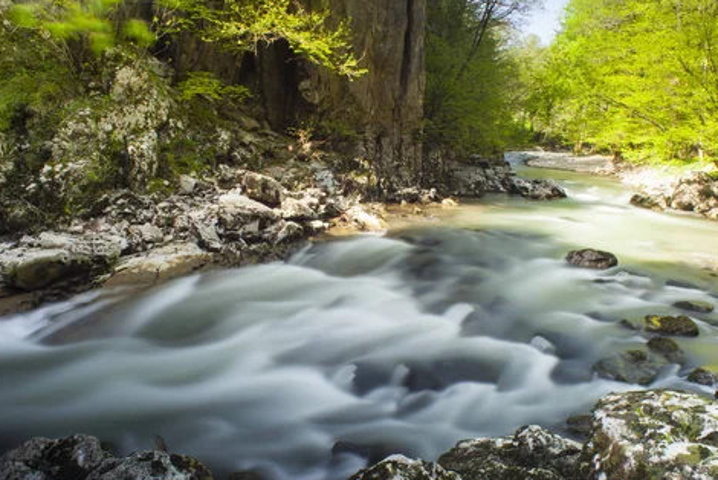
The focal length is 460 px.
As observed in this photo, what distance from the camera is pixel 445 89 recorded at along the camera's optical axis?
16.9 metres

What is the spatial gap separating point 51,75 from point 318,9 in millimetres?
6517

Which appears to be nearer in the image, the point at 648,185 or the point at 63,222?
the point at 63,222

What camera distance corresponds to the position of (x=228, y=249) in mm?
7683

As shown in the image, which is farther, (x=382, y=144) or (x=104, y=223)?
(x=382, y=144)

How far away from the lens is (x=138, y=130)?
27.4ft

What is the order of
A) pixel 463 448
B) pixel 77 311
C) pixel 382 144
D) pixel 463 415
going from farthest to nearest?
pixel 382 144, pixel 77 311, pixel 463 415, pixel 463 448

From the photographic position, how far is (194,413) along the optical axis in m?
4.46

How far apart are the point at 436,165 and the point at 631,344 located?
12.0 meters

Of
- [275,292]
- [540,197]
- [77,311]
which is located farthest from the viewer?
[540,197]

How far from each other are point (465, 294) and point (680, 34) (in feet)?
40.1

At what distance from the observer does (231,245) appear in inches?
308

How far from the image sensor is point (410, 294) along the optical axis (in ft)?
24.3

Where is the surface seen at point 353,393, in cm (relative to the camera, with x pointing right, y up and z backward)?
(-5, -161, -484)

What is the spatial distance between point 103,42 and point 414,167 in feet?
47.3

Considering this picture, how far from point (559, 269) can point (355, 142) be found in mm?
7286

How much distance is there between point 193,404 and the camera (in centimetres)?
460

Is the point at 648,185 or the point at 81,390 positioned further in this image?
the point at 648,185

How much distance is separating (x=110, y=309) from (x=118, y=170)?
3.02 m

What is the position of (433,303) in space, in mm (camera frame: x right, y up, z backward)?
(1142, -974, -7075)

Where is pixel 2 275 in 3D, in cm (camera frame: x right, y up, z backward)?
(-443, -45, -578)

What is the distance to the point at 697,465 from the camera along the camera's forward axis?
86.4 inches

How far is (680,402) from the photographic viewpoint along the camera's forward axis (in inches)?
104
